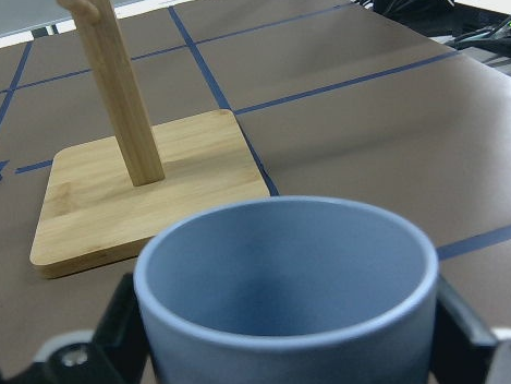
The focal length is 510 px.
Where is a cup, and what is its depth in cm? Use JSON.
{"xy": [288, 307], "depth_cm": 16.2}
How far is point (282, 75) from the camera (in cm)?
53.0
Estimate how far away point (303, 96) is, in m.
0.480
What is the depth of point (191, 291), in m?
0.148
